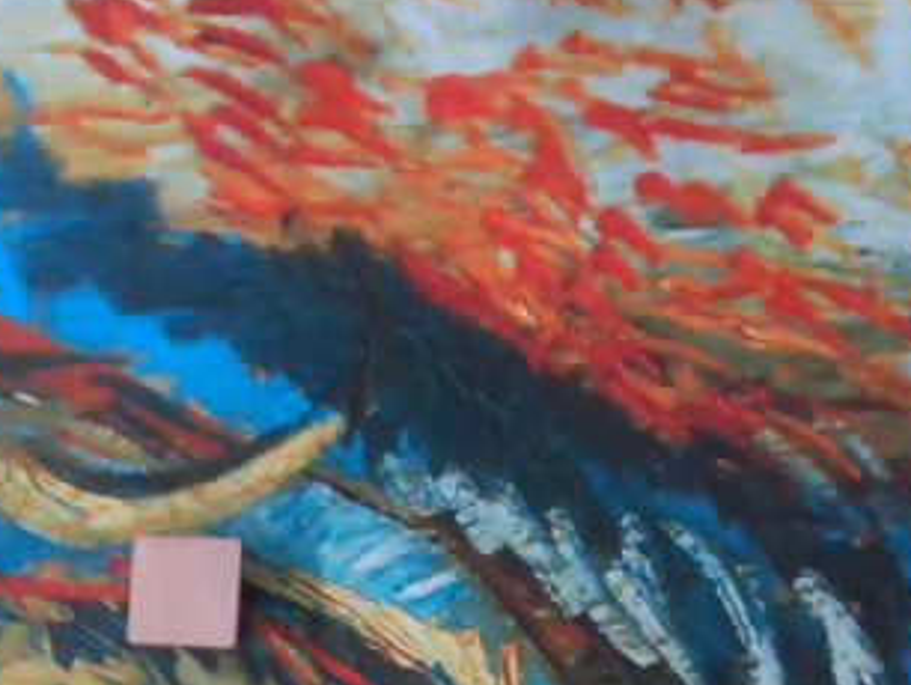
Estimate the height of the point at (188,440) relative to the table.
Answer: 0.0 cm
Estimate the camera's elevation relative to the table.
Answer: 39.1 cm
